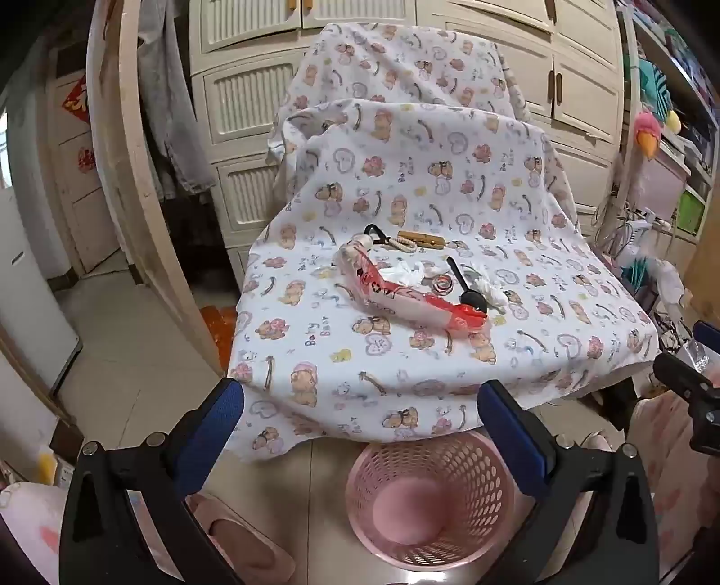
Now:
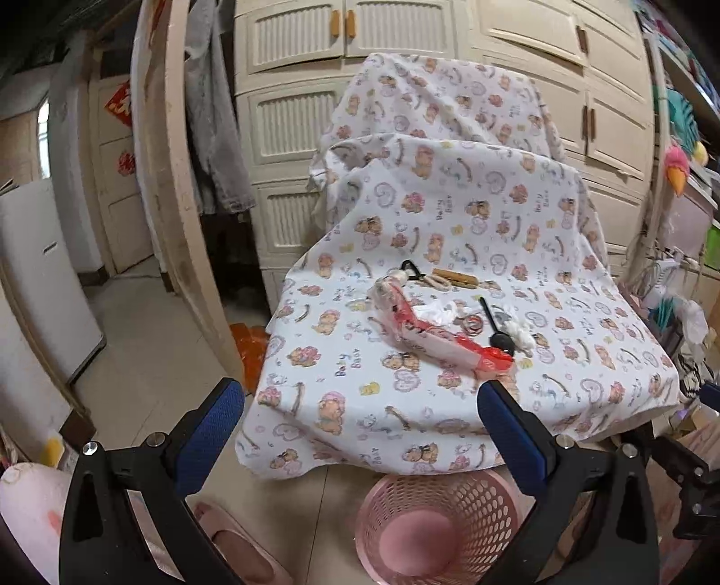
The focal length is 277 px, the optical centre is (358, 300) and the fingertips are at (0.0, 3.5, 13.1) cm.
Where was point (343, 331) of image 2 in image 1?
[310, 300]
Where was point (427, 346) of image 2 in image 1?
[396, 308]
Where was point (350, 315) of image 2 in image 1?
[316, 283]
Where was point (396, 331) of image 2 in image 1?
[363, 294]
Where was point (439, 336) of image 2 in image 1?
[407, 296]
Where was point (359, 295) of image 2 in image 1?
[324, 263]
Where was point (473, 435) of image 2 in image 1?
[452, 396]
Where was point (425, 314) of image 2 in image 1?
[392, 276]
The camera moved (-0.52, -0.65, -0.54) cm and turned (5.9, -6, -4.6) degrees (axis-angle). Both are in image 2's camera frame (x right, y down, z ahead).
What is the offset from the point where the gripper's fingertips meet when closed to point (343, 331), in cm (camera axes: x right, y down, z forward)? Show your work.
Same point in image 1: (310, 300)
Lens distortion: small
Without the rotation = (310, 300) rotated by (-5.9, 6, 4.6) degrees = (338, 326)
Disparity in x = 338 - 343 = -5 px, too small to triangulate
Depth ≈ 30.9 cm
Right of the camera = (x - centre x) · depth / focal length = (343 - 358) · 30.9 / 277 = -1.7 cm
Down from the camera = (y - centre y) · depth / focal length = (331 - 300) · 30.9 / 277 = 3.5 cm
From the fingertips = (right, down, depth) - fingertips = (-1.7, 3.5, 30.9) - (0.0, 3.5, 13.1) = (-1.7, 0.0, 17.8) cm
Between the fingers? no
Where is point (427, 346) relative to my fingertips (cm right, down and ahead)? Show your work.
Same point in image 1: (396, 308)
Lens distortion: small
Without the rotation = (396, 308) rotated by (-5.9, 6, 4.6) degrees = (425, 341)
Disparity in y = 341 - 346 = -5 px, too small to triangulate
Depth ≈ 25.1 cm
Right of the camera ≈ 6.4 cm
Down from the camera ≈ 4.3 cm
From the fingertips = (right, down, depth) - fingertips = (6.4, 4.3, 25.1) - (0.0, 3.5, 13.1) = (6.4, 0.8, 12.0) cm
Between the fingers? no
